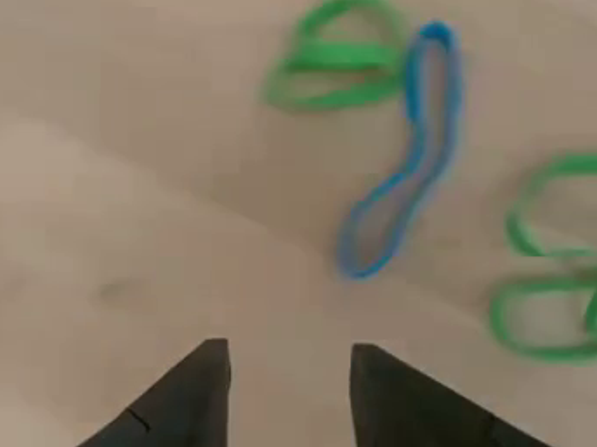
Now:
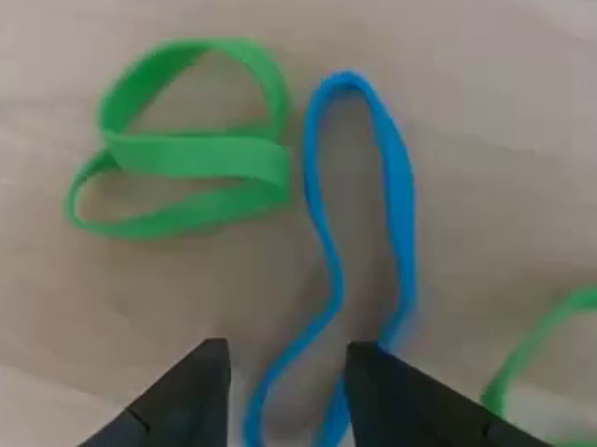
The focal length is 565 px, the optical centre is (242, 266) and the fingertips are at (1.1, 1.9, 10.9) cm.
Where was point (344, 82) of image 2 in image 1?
[433, 27]
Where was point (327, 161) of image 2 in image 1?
[418, 75]
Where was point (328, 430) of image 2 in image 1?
[393, 244]
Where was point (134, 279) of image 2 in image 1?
[299, 139]
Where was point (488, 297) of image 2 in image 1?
[505, 161]
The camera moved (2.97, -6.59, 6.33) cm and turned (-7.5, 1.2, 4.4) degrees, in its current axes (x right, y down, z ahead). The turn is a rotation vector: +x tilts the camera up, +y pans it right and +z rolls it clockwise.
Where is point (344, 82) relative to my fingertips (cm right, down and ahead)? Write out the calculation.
Match in image 1: (433, 27)
Lens distortion: small
With the camera's turn undone = (433, 27) rotated by (7.5, -1.2, -4.4) degrees = (410, -79)
Parallax in y = -79 - 82 = -161 px
Pixels from centre = -79 - 266 = -345 px
Depth = (focal length * move down - pixels from centre * move ahead) / parallax = (565 * (-6.59) - (-345) * 6.33) / (-161) = (-3723.35 - (-2183.85)) / (-161) = -1539.5 / (-161) = 9.6 cm
Right of the camera = (x - centre x) * depth / focal length = (344 - 242) * 9.6 / 565 = 1.7 cm
Down from the camera = (y - centre y) * depth / focal length = (82 - 266) * 9.6 / 565 = -3.1 cm
From the fingertips = (right, down, depth) - fingertips = (1.7, -3.1, 9.6) - (1.1, 1.9, 10.9) = (0.6, -5.0, -1.3) cm
Is that point where the fingertips would close? no
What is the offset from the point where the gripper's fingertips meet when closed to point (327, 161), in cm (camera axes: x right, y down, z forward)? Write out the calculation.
Match in image 1: (418, 75)
Lens distortion: small
With the camera's turn undone = (418, 75) rotated by (7.5, -1.2, -4.4) degrees = (396, -24)
Parallax in y = -24 - 161 = -185 px
Pixels from centre = -24 - 266 = -290 px
Depth = (focal length * move down - pixels from centre * move ahead) / parallax = (565 * (-6.59) - (-290) * 6.33) / (-185) = (-3723.35 - (-1835.7)) / (-185) = -1887.65 / (-185) = 10.2 cm
Right of the camera = (x - centre x) * depth / focal length = (327 - 242) * 10.2 / 565 = 1.5 cm
Down from the camera = (y - centre y) * depth / focal length = (161 - 266) * 10.2 / 565 = -1.9 cm
From the fingertips = (right, down, depth) - fingertips = (1.5, -1.9, 10.2) - (1.1, 1.9, 10.9) = (0.4, -3.8, -0.7) cm
Is that point where the fingertips would close? no
